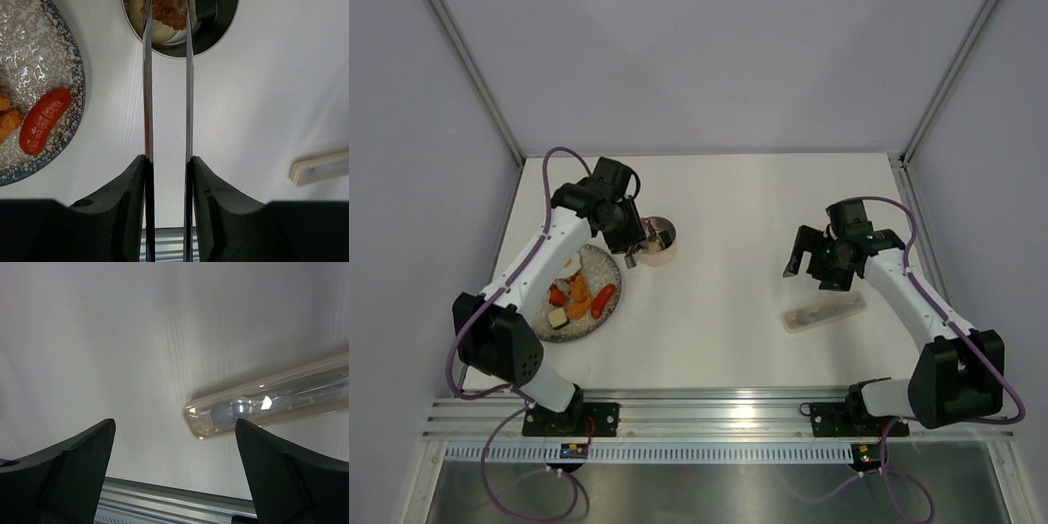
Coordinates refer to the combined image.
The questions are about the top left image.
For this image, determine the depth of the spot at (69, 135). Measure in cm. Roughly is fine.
About 28 centimetres.
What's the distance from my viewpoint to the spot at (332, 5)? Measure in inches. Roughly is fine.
About 12 inches.
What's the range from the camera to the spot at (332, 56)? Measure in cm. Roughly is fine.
About 35 centimetres.
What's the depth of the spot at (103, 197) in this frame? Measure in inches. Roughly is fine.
About 3 inches.
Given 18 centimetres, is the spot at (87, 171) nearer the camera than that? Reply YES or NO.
NO.
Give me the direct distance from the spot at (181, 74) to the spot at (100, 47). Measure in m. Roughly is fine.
About 0.11 metres.
